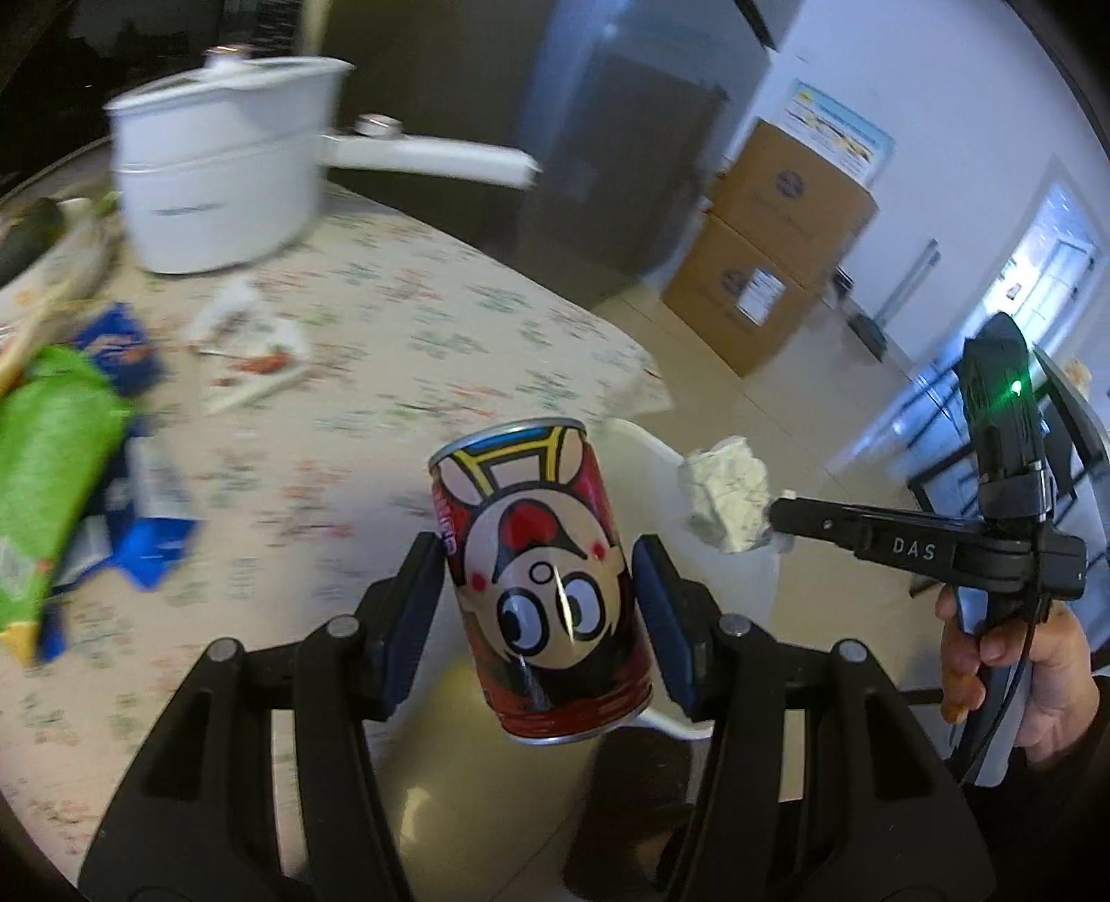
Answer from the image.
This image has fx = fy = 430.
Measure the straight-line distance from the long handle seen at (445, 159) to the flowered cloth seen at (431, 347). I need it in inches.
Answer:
7.9 inches
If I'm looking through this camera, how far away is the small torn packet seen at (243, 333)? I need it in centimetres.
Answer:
22.6 centimetres
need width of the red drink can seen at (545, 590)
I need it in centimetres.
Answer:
4.5 centimetres
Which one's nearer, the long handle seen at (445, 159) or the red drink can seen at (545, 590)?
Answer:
the red drink can
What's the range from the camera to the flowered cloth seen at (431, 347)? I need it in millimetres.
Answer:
301 millimetres
